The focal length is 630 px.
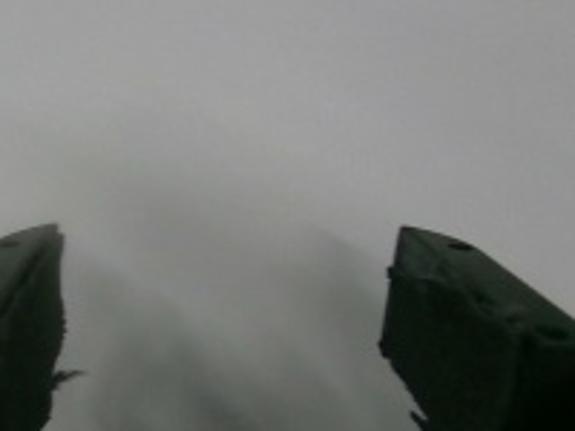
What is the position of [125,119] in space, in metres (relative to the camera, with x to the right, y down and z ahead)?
(-0.039, -0.023, 0.149)

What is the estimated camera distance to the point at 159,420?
0.366 feet

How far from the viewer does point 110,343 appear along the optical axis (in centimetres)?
11.8

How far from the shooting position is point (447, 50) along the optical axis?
0.579 ft

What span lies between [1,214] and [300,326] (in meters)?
0.069

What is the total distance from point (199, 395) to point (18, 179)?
64mm

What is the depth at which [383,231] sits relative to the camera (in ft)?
0.467

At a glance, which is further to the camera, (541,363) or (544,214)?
(544,214)

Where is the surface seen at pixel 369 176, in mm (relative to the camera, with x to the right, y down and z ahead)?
(18, -9, 150)

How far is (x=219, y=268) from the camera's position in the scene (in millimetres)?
131

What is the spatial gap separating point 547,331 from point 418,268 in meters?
0.022

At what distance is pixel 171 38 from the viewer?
16.5cm

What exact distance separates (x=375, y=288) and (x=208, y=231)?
1.44 inches

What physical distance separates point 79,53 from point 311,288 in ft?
0.284

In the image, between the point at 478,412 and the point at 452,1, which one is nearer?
the point at 478,412

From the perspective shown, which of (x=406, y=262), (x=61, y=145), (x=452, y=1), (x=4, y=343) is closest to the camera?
(x=4, y=343)

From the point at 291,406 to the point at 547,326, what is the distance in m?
0.055

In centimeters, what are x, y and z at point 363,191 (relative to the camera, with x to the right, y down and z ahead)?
(1.6, -0.5, 14.8)

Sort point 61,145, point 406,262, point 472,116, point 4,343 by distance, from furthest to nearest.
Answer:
point 472,116 → point 61,145 → point 406,262 → point 4,343

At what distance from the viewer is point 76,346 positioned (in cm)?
11.7

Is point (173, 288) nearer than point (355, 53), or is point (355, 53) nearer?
point (173, 288)

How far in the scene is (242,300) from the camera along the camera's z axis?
0.128m

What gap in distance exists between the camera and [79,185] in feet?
0.448
